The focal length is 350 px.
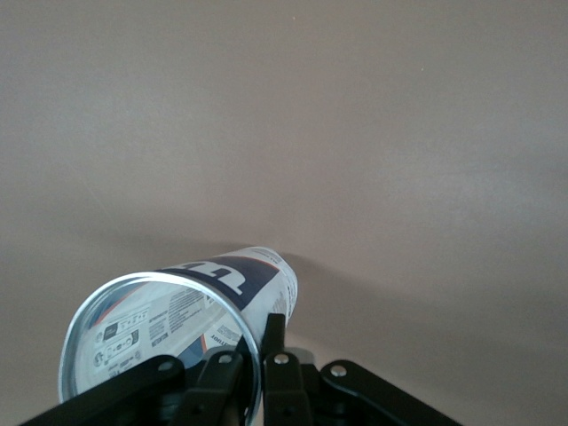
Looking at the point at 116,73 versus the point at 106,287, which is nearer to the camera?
the point at 106,287

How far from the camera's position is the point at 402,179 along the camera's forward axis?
12.93 inches

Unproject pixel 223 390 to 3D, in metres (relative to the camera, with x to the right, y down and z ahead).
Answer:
(-0.018, 0.048, 0.095)

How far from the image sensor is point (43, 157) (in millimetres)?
364

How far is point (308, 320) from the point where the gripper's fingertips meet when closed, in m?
0.185

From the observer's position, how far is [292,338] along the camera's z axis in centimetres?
34.4

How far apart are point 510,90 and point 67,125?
0.442m

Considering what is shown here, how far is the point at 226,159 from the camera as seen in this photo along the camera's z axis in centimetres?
34.5

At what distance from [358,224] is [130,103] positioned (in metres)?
0.264

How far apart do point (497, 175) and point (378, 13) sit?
0.190m

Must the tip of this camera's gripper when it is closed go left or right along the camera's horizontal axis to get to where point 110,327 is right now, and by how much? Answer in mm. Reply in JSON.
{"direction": "left", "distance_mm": 75}

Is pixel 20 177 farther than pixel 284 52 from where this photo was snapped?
Yes

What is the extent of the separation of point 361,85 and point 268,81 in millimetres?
91

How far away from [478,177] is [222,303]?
28.9 cm

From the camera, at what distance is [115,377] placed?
0.345 feet

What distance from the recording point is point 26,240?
1.213 ft

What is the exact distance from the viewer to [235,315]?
129mm

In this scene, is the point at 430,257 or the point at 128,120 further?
the point at 128,120

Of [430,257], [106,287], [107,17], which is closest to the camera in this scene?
[106,287]

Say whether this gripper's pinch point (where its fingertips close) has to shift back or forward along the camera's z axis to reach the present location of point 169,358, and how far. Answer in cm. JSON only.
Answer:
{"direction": "back", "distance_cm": 4.9}

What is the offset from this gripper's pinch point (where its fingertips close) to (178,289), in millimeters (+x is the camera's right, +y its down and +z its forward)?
(-59, -15, 56)

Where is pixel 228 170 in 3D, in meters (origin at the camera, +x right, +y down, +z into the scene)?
(-0.058, -0.046, 0.345)

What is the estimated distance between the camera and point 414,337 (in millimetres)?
332

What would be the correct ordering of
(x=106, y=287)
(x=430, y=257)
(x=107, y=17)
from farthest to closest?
(x=107, y=17), (x=430, y=257), (x=106, y=287)

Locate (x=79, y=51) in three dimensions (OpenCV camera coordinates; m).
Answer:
(-0.217, -0.172, 0.356)

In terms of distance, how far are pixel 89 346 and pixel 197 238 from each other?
200 millimetres

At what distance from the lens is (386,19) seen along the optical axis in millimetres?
325
